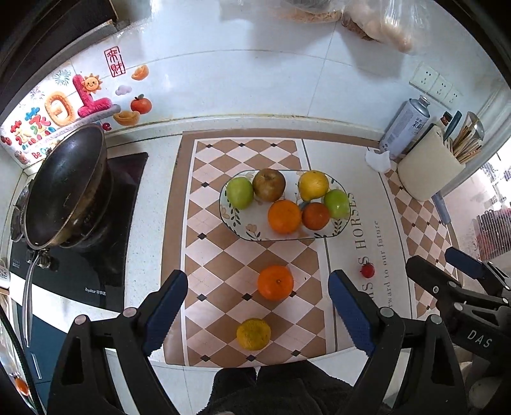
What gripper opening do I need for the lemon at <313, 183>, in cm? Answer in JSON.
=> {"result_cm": 6.5}
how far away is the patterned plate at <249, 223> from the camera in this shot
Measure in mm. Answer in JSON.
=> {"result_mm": 390}
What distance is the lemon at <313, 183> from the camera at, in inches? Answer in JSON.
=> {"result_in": 14.8}
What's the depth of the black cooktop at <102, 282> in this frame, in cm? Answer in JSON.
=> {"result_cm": 31.5}
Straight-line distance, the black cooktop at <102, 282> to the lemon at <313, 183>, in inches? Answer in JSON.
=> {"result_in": 19.9}
